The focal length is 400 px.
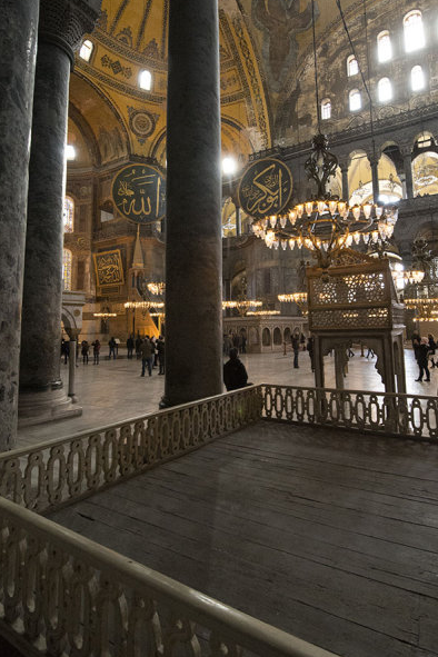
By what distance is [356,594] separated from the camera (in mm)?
1878

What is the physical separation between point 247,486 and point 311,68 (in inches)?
904

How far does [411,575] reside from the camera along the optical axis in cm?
200

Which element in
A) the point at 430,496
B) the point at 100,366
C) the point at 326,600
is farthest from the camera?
the point at 100,366

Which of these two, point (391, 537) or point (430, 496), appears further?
point (430, 496)

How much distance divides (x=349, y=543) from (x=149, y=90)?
2217cm

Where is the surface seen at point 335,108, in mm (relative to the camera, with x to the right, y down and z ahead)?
(6174, -11721, 19865)

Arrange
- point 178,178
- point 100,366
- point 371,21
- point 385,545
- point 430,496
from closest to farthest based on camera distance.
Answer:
point 385,545
point 430,496
point 178,178
point 100,366
point 371,21

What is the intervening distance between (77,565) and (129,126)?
22.3 m

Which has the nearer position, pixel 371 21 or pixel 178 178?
pixel 178 178

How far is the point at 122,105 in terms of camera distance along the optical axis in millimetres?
19568

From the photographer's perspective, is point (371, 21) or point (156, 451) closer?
point (156, 451)

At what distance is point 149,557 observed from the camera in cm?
222

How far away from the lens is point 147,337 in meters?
11.4

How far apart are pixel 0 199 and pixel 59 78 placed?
178 inches

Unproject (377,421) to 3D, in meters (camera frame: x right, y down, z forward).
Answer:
(1.72, 0.99, 4.40)

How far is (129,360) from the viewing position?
1689 cm

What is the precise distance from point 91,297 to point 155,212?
499 inches

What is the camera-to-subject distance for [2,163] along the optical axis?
2689 millimetres

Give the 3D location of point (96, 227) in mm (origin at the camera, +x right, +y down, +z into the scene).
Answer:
(-7069, -5940, 22958)

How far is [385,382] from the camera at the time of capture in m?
5.33

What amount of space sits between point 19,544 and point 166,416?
1975mm

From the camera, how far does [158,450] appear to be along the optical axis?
366 cm
